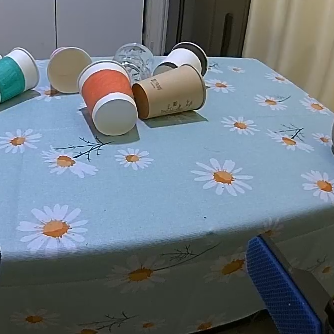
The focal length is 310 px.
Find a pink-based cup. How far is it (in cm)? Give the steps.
Position in the image: (67, 67)
Edge pixels: (56, 91), (76, 47)
Apparent size = sqrt((76 - 56)^2 + (91 - 47)^2) = 48 px
Actual size: about 7.6 cm
Depth = focal length * actual size / apparent size = 310 * 7.6 / 48 = 49.1 cm
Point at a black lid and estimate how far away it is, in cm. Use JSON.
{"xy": [199, 50], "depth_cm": 50.4}
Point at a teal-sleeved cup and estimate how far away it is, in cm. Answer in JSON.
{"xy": [5, 77], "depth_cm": 42.3}
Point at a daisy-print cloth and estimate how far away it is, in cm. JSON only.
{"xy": [74, 178], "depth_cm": 31.1}
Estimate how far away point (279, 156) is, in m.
0.362
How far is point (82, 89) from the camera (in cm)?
39.9
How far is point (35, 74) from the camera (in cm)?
45.8
